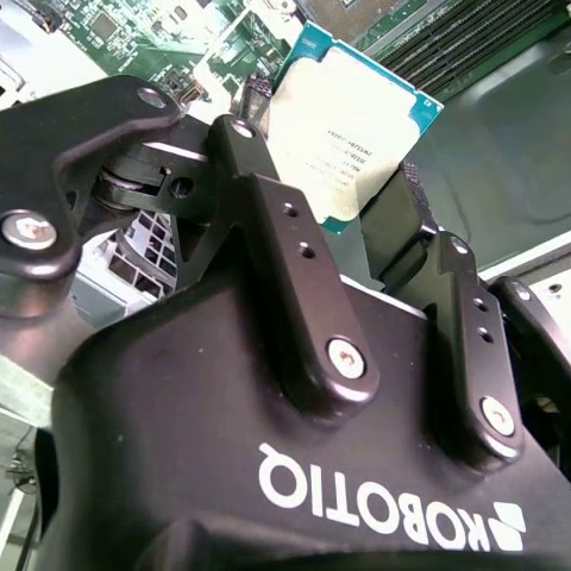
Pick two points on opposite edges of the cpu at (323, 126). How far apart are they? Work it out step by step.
True size ≈ 4.2 cm
Edges: (274, 95), (393, 171)
Size in the image = √((393 − 274)² + (171 − 95)²) = 141 px
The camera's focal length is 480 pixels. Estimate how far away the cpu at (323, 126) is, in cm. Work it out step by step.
Depth = focal length × true size ÷ size in the image = 480 × 4.2 ÷ 141 = 14.3 cm
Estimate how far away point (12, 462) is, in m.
3.18
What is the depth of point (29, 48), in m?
0.29
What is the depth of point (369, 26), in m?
0.26
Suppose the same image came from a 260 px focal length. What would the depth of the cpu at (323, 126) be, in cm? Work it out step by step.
Depth = focal length × true size ÷ size in the image = 260 × 4.2 ÷ 141 = 7.7 cm
